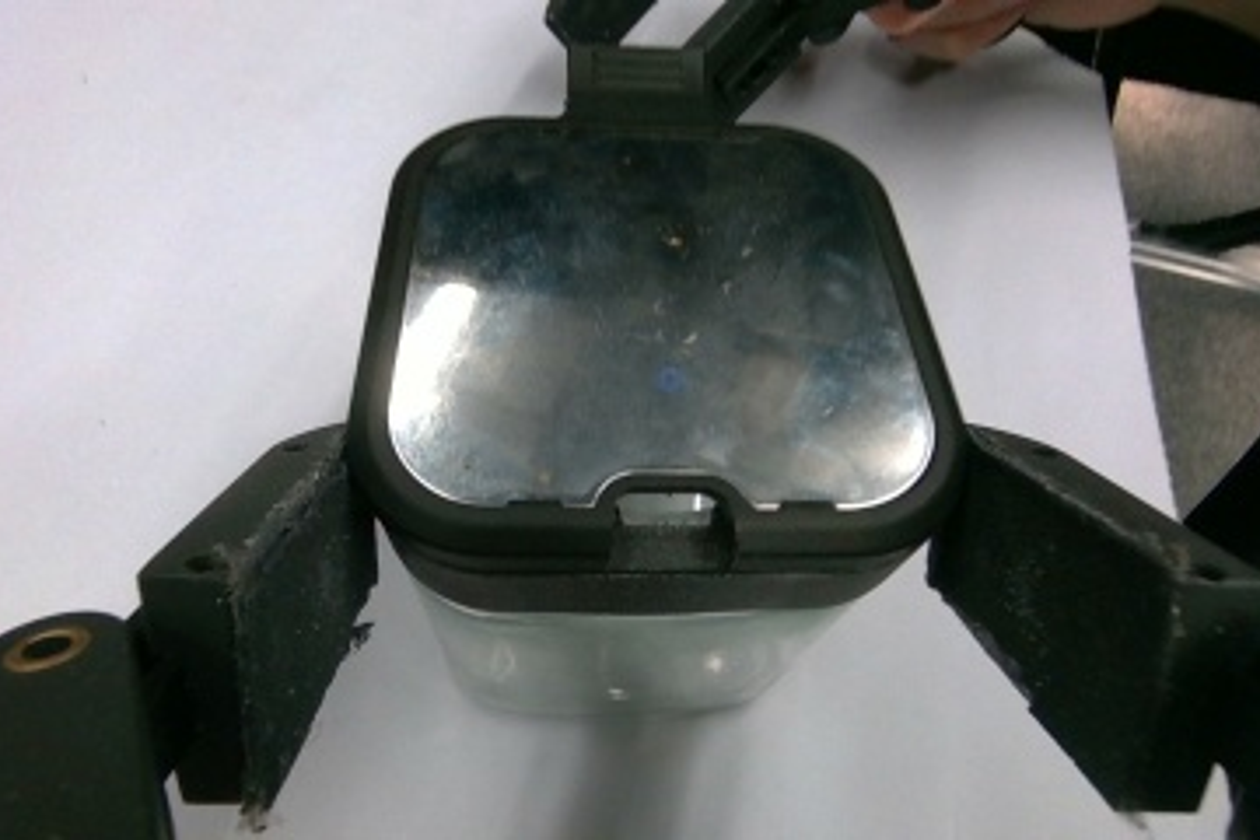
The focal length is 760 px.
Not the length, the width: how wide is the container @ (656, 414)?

I'd put it at 6.5 cm.

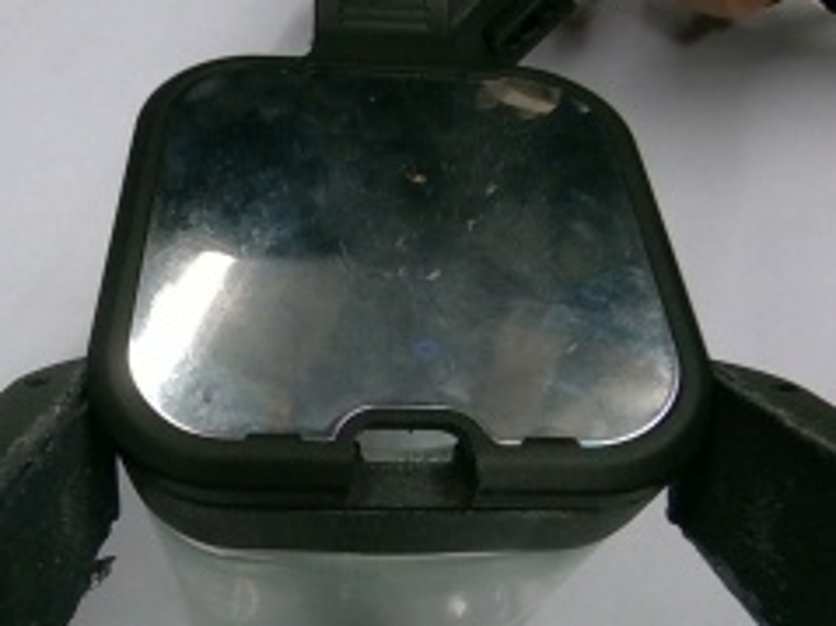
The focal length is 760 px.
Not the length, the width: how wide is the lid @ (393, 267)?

I'd put it at 6.1 cm.

